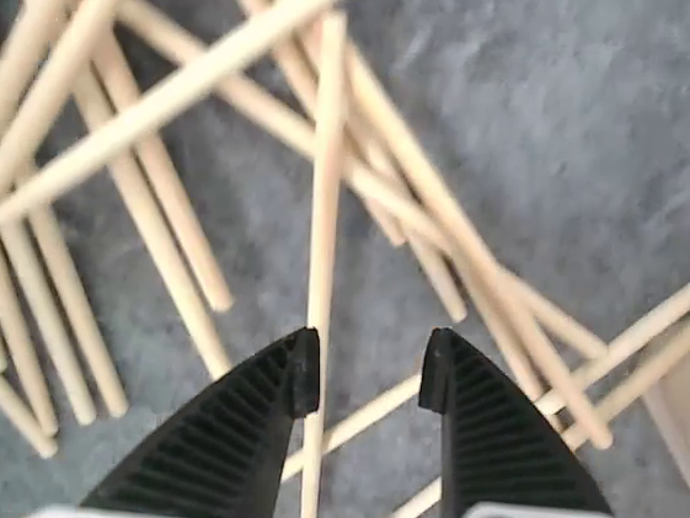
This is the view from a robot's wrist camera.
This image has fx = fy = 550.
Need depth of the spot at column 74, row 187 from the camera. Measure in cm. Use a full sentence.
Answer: The estimated depth of the spot at column 74, row 187 from the camera is 13.9 cm.
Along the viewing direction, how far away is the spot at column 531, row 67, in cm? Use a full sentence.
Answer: Along the camera's viewing axis, the spot at column 531, row 67 is 11.7 cm out.
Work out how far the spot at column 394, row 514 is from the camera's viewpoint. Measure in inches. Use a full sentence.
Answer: The spot at column 394, row 514 has a depth from the camera of 7.8 in.
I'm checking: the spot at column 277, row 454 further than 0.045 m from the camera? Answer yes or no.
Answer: yes
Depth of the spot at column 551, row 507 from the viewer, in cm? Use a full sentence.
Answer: Along the camera's viewing axis, the spot at column 551, row 507 is 8.0 cm out.
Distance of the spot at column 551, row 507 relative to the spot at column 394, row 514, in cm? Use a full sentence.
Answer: The actual distance between the spot at column 394, row 514 and the spot at column 551, row 507 is close to 13.0 cm.
